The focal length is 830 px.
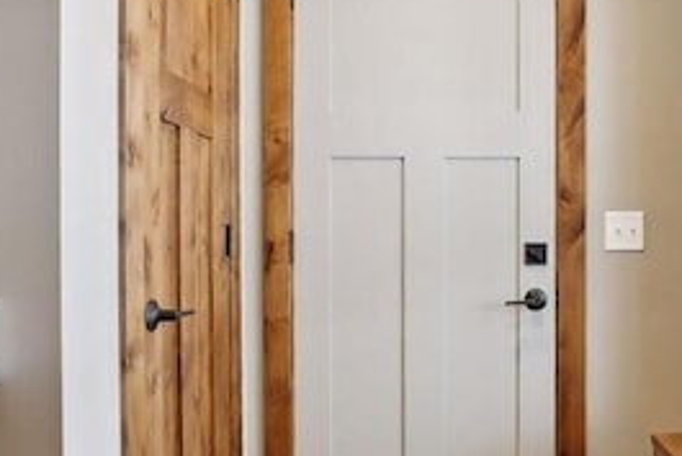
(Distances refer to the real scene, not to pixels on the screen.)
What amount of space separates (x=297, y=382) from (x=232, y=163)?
0.72 meters

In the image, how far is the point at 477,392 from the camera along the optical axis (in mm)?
2592

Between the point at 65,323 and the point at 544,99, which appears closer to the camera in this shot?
the point at 65,323

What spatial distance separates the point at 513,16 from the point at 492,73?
19 cm

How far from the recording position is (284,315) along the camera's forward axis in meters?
2.65

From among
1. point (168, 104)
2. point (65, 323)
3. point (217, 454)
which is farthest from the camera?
point (217, 454)

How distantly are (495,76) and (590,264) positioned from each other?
0.67 meters

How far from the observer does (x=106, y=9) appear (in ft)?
5.36

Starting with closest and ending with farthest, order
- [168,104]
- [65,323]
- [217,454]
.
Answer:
[65,323] → [168,104] → [217,454]

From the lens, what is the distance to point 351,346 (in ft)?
8.67

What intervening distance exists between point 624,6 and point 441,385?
1336 mm

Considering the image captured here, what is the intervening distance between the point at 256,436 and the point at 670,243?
1446 millimetres

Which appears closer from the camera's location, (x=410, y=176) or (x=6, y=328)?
(x=6, y=328)

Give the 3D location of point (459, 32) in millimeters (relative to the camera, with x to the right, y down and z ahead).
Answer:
(381, -617, 2579)

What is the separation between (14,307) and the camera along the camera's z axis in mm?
1442

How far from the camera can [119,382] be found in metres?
1.68

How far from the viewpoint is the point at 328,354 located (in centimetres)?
265

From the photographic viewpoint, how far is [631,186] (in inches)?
99.3

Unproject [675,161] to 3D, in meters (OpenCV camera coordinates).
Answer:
(1.07, -0.21, 2.51)

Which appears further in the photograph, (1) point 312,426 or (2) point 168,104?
(1) point 312,426

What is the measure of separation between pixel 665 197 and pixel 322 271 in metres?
1.11

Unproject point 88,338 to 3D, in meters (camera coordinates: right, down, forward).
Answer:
(-0.43, 0.19, 1.54)

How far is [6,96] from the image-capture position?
1.45 meters
